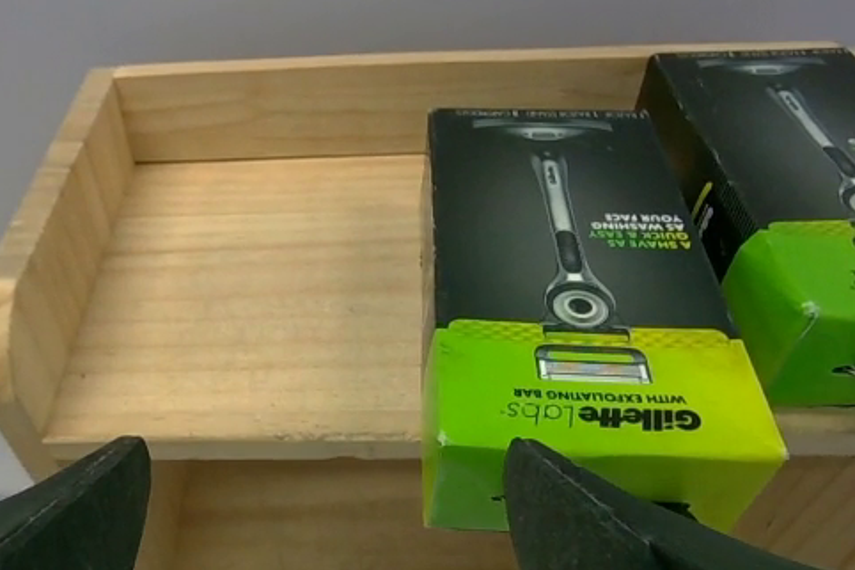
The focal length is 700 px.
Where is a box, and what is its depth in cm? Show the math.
Position in the image: (580, 334)
Edge pixels: (426, 319), (728, 319)
Span in pixels = 728 - 426 = 302 px
Actual span ≈ 9.8 cm
Distance = focal length · actual span / span in pixels = 700 · 9.8 / 302 = 22.7 cm
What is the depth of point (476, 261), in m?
0.25
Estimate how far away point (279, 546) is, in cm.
46.9
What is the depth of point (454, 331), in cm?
22.9
